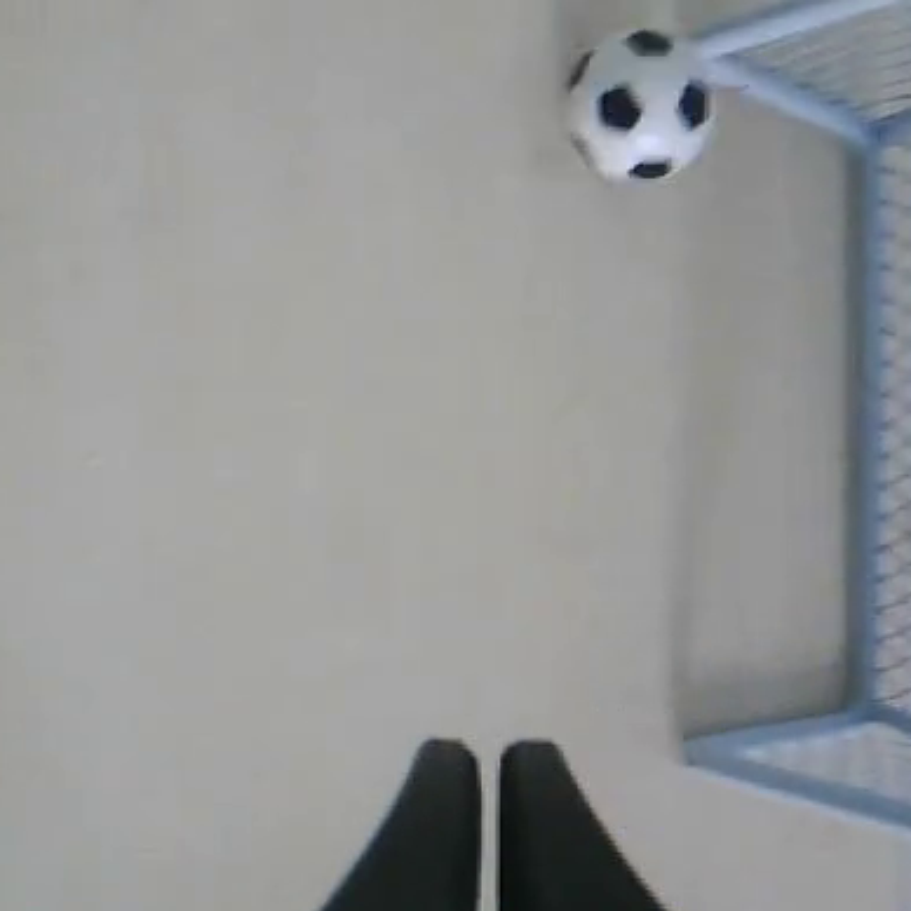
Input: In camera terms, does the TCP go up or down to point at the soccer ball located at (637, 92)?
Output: up
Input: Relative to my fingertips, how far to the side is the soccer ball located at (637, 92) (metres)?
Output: 0.035 meters to the right
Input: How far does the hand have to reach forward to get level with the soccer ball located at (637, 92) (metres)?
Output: about 0.209 meters
